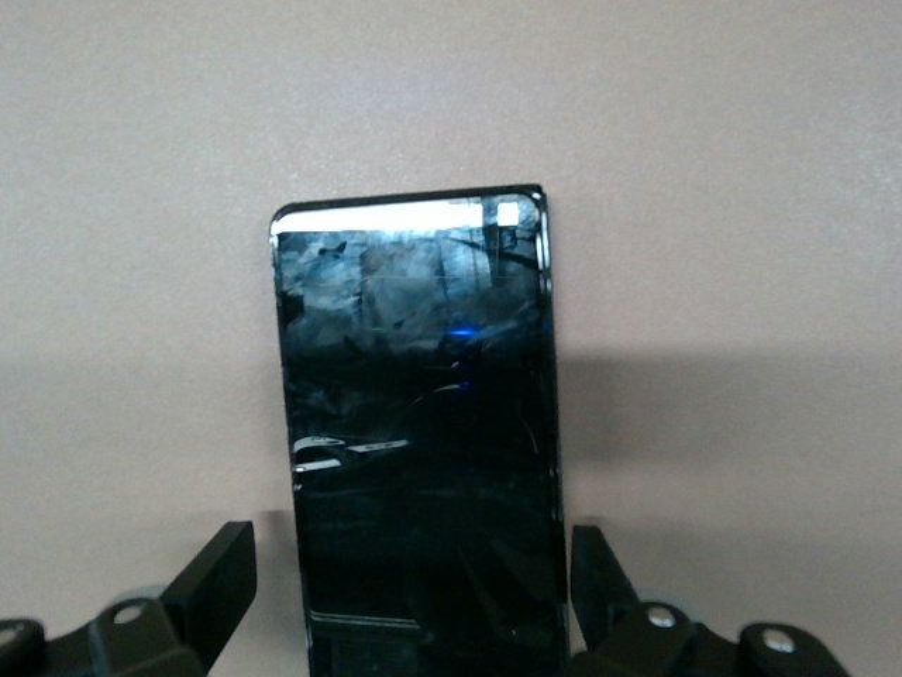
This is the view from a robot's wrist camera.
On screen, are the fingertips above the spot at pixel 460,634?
yes
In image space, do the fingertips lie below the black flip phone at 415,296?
yes
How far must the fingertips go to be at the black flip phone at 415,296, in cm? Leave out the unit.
7.5
